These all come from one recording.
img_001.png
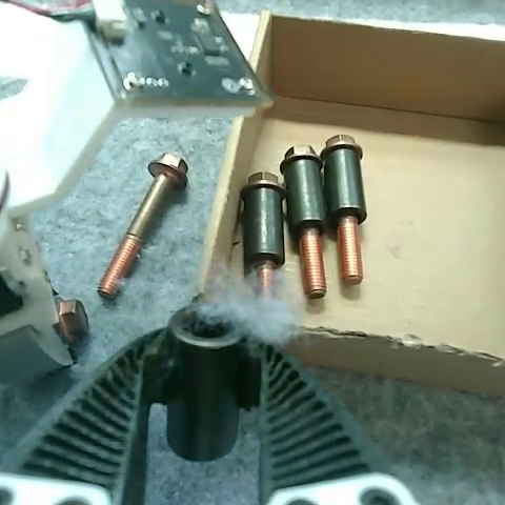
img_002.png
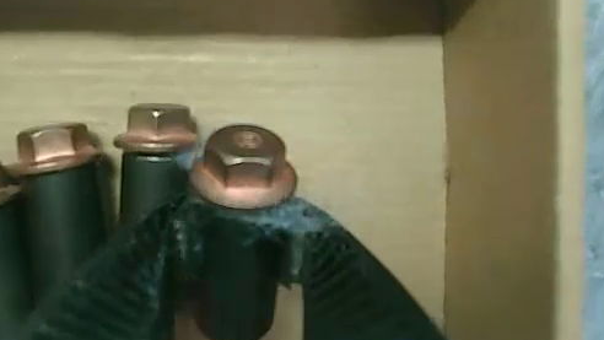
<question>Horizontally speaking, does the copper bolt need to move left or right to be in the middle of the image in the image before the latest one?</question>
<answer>right</answer>
